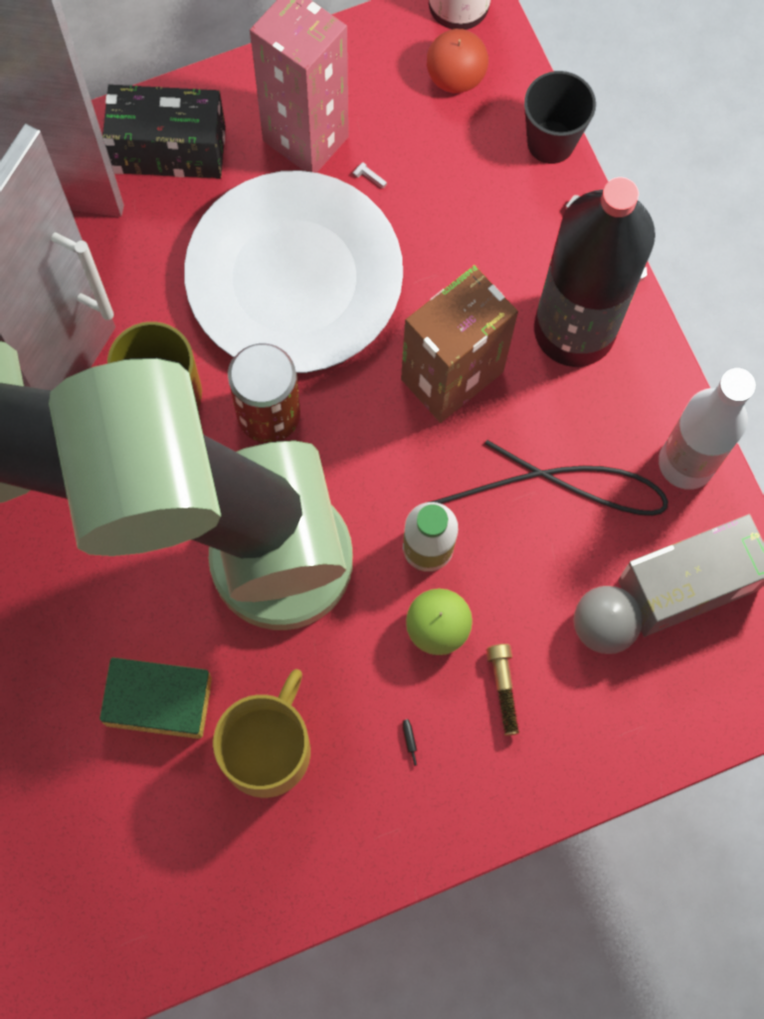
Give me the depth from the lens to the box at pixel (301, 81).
Somewhere near 157 cm.

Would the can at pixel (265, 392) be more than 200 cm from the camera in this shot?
No.

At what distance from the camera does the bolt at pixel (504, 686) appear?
About 158 cm.

